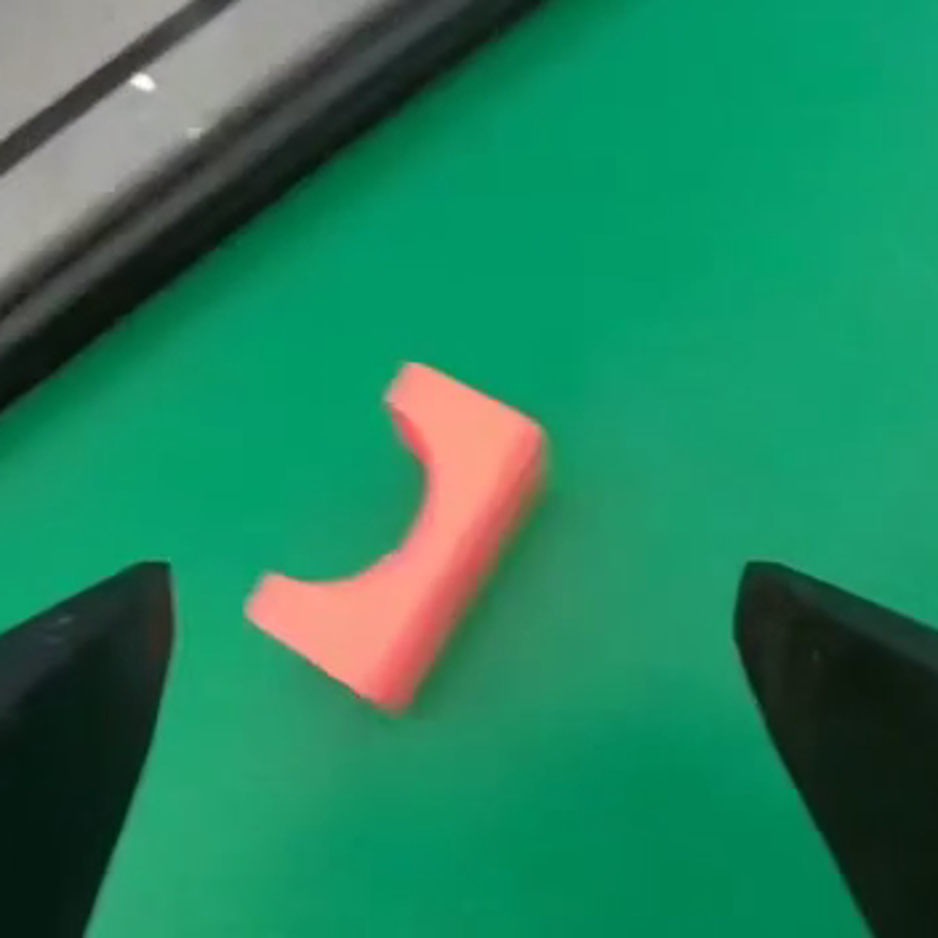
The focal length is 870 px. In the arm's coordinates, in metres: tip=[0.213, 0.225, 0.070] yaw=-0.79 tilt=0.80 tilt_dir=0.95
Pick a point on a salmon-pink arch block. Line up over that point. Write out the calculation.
Salmon-pink arch block: at (366, 622)
Where the gripper would land: (490, 709)
Gap right in the picture ≈ -0.020 m
Gap up in the picture ≈ 0.011 m
Picture right, in the arm's axes = (cos(yaw), sin(yaw)) = (cos(-0.79), sin(-0.79)) = (0.704, -0.710)
Picture up, in the arm's axes = (-sin(yaw), cos(yaw)) = (0.710, 0.704)
Move = gap right * picture right + gap up * picture up = -0.020 * (0.704, -0.710) + 0.011 * (0.710, 0.704) = (-0.006, 0.022) m
Target = tip + move = (0.213, 0.225) + (-0.006, 0.022) = (0.207, 0.247) m
Length of the move = sqrt((-0.006)^2 + 0.022^2) = 0.023 m
Lined up to begin with (within 0.02 m)? 0.023 >= 0.02, so no
